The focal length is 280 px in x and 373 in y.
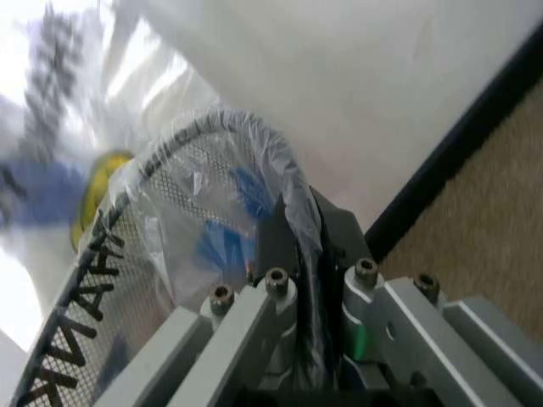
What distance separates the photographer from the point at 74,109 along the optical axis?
0.266 m

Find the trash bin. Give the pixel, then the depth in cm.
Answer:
[170, 195], 18.6 cm

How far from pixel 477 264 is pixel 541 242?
0.198ft

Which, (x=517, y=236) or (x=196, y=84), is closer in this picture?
(x=196, y=84)

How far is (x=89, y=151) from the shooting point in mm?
290

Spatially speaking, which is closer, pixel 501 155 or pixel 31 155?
pixel 31 155

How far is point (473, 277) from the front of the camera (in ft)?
1.073

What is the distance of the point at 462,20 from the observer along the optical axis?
0.315 m

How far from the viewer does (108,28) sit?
0.228m

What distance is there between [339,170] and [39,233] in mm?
353

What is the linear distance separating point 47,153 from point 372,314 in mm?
351

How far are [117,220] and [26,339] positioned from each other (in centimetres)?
23.0

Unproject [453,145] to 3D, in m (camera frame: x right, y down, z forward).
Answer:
(0.249, -0.061, 0.368)

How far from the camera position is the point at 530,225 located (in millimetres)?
303

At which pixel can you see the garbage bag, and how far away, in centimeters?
(246, 182), 16.4 centimeters

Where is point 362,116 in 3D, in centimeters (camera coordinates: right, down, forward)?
(11.7, -8.3, 34.3)

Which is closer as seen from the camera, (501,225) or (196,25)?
(196,25)

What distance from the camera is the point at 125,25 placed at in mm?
227

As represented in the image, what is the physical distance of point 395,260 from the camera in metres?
0.412
